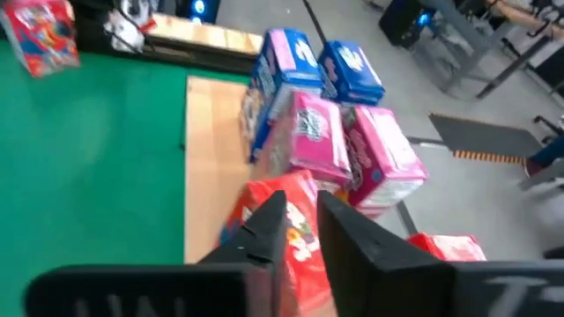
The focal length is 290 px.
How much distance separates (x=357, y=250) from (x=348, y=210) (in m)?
0.022

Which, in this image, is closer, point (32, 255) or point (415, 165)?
point (415, 165)

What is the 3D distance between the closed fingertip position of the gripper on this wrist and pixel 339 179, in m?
0.082

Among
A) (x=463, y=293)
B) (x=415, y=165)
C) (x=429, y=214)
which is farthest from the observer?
(x=429, y=214)

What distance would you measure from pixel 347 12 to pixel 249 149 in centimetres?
361.3

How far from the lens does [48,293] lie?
35mm

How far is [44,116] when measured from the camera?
0.426 metres

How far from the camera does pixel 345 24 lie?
3136mm

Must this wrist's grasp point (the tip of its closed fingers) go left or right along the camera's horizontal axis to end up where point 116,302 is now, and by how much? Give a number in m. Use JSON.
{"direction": "left", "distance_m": 0.031}

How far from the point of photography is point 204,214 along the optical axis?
26.5 cm

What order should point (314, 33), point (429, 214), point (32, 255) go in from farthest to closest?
point (314, 33) → point (429, 214) → point (32, 255)

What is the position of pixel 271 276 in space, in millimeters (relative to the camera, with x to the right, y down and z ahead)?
(-2, 26, 62)

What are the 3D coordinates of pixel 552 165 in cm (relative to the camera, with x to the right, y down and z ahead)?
(210.0, 7.0, 218.3)

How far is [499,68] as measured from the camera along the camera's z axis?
3.435 m

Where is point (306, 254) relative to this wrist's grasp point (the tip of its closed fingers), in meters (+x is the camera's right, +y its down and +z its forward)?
(0.002, 0.029, 0.029)

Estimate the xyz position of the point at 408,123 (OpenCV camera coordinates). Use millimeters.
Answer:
(1022, -266, 2279)

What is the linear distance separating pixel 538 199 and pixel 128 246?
290.3cm

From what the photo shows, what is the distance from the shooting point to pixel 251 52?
68.7 centimetres

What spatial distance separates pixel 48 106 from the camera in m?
0.438

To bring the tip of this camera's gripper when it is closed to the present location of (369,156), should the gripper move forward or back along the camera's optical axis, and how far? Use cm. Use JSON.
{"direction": "forward", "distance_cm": 10.3}

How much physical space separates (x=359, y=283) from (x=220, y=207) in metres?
0.223

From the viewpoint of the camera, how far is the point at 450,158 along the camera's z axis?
216.6 centimetres

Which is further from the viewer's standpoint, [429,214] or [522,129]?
[522,129]

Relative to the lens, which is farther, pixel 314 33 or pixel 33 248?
pixel 314 33

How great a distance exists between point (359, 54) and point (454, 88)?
3.271 metres

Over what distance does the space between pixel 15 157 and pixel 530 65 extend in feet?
17.022

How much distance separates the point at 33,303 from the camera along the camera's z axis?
1.38 inches
